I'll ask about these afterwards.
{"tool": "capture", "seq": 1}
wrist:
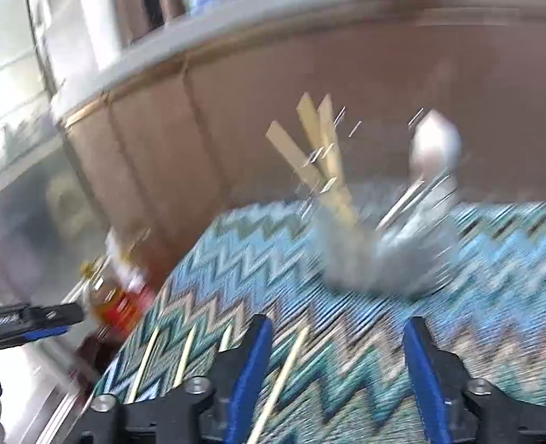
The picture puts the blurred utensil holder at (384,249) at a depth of 0.287 metres.
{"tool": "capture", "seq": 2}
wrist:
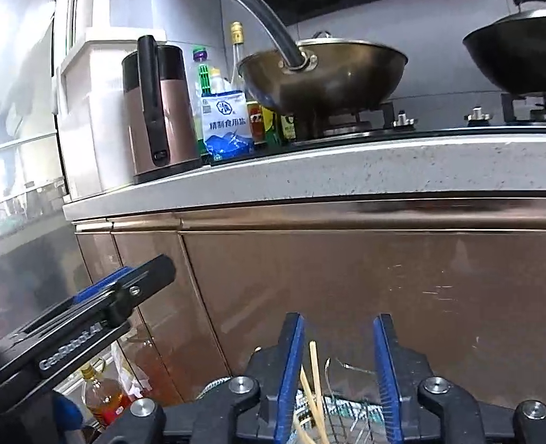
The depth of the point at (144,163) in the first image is 0.678 metres.
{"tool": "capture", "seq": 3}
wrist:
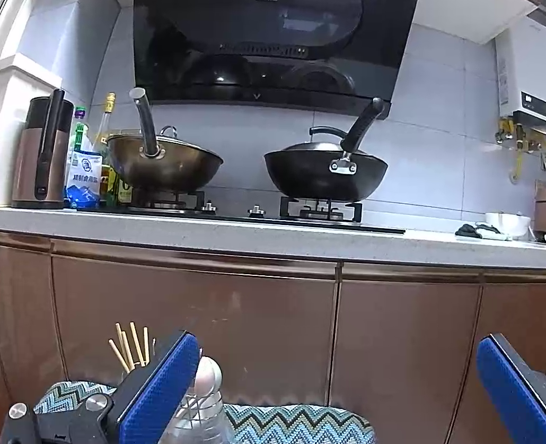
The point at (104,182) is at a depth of 0.889 metres.
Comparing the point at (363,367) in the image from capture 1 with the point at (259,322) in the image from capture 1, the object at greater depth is the point at (363,367) in the image from capture 1.
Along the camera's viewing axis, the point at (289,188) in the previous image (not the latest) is 0.348 metres out.
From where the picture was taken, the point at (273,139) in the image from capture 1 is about 0.317 metres away.
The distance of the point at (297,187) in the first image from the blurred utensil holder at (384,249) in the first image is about 0.256 metres.
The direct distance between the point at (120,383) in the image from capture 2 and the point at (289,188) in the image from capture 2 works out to 0.969 metres.
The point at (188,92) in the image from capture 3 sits 1.052 metres from the camera.
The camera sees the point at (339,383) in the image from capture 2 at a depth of 0.416 metres.
